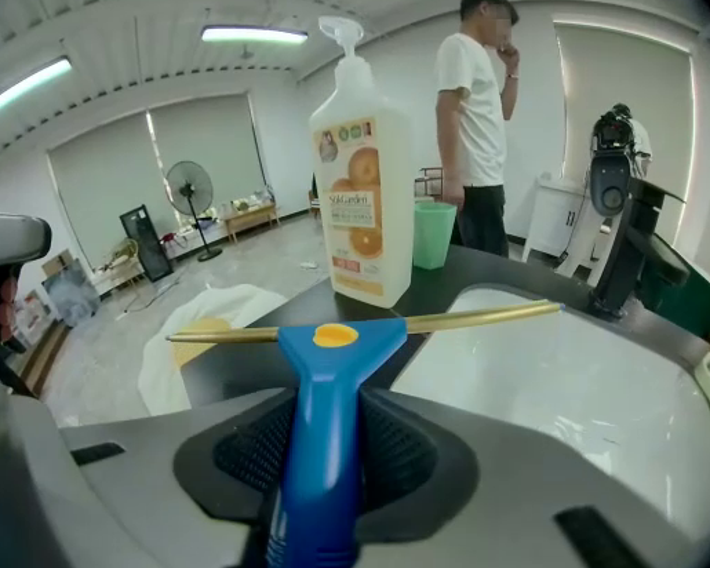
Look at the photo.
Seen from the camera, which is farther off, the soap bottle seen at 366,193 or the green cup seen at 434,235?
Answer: the green cup
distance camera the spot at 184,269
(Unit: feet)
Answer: 8.9 feet
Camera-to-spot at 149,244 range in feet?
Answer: 7.3 feet
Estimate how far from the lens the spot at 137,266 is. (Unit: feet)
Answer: 8.0 feet
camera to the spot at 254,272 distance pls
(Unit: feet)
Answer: 7.6 feet
